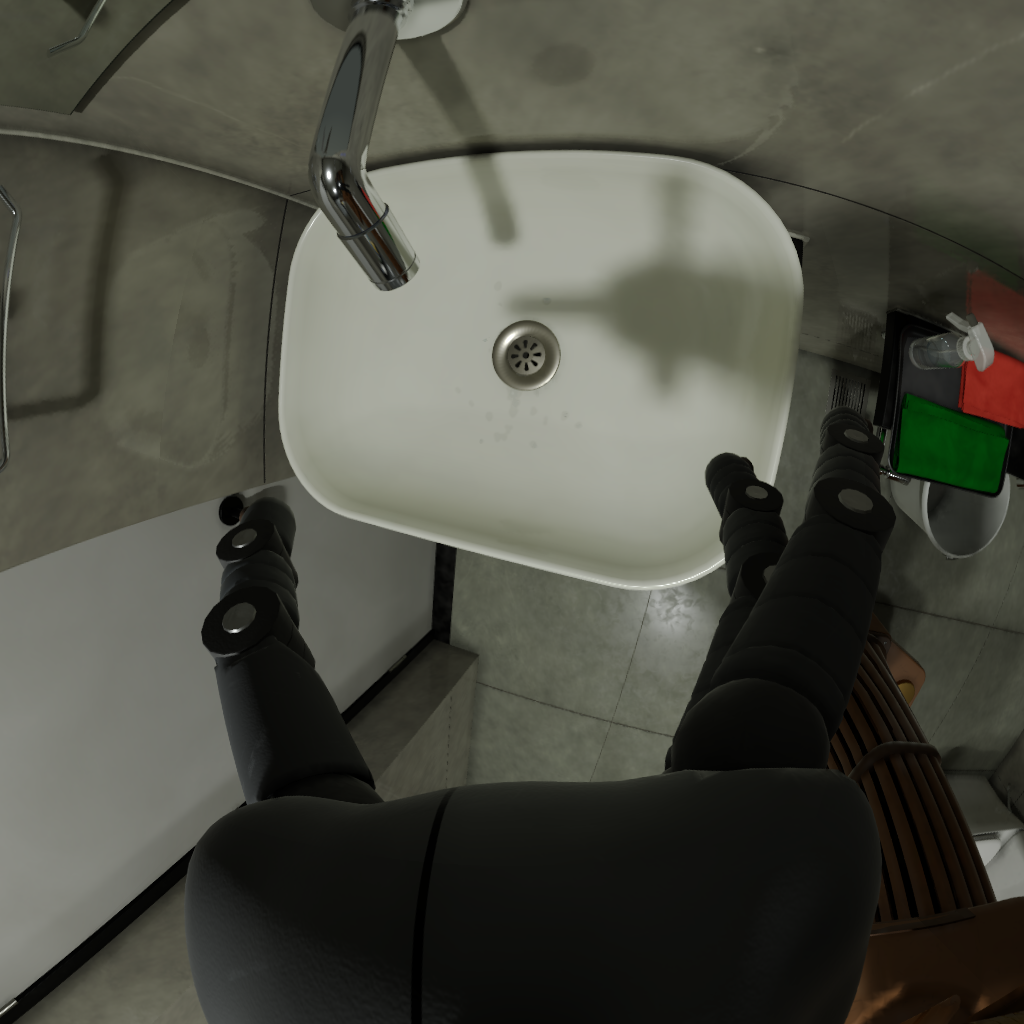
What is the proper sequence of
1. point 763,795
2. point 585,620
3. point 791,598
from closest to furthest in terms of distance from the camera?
point 763,795, point 791,598, point 585,620

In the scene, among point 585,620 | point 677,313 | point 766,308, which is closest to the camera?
point 766,308

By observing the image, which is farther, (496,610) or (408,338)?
(496,610)

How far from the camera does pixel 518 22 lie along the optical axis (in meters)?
0.137

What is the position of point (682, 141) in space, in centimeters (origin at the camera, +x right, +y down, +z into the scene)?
(12.8, -27.7, 24.0)

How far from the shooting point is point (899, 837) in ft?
1.190

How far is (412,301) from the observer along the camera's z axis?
0.459m

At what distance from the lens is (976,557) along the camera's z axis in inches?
33.98

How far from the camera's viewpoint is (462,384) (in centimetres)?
47.0

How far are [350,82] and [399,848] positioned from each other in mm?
237

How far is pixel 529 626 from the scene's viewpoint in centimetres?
144.0

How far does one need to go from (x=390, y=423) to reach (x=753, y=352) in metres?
0.386

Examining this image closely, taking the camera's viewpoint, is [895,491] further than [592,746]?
No

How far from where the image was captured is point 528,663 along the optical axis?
1.479 meters

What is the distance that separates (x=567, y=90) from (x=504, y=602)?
1.372 m

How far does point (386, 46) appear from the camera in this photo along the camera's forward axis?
0.119 meters

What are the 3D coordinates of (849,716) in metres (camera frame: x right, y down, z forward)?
(0.689, 0.417, 0.672)

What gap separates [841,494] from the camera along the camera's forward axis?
0.066 metres

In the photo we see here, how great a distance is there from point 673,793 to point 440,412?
1.574 ft

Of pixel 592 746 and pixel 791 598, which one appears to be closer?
pixel 791 598

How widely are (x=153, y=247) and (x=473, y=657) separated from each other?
1468 mm

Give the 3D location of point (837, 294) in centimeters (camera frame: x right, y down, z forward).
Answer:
(46.1, -30.8, 46.9)

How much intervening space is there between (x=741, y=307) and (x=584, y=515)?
243 millimetres
